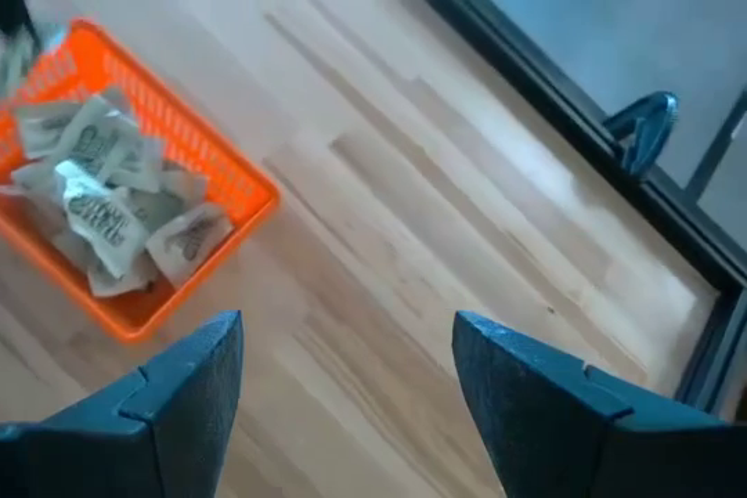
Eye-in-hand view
- How far is the packet seen at (186, 240) displaced sideways from the gripper fingers (m)?
- 0.084 metres to the left
- Given the gripper's current pointing direction, how far ahead of the fingertips is the packet seen at (186, 240) (m)?
- 0.152 metres
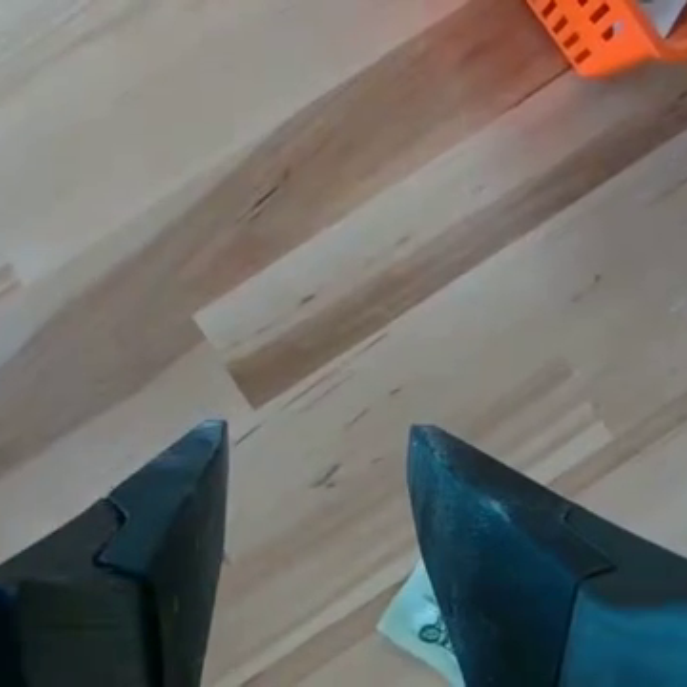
- How far is the orange bin seen at (602, 29) displaced sideways from the gripper fingers (m)?
- 0.101 metres to the right
- Given the gripper's current pointing direction, how far ahead of the fingertips is the orange bin seen at (602, 29) (m)?
- 0.133 metres
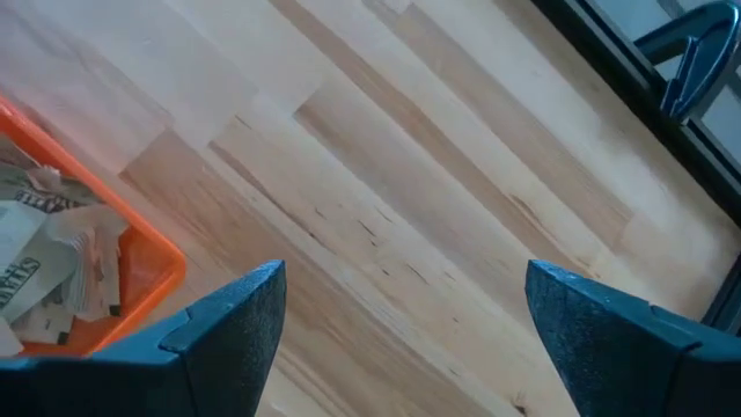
- How far is the orange bin seen at (151, 261) displaced sideways from the gripper fingers (m)?
- 0.133 metres to the left
- Given the gripper's current pointing direction, how far ahead of the fingertips is the orange bin seen at (151, 261) (m)?
- 0.084 metres
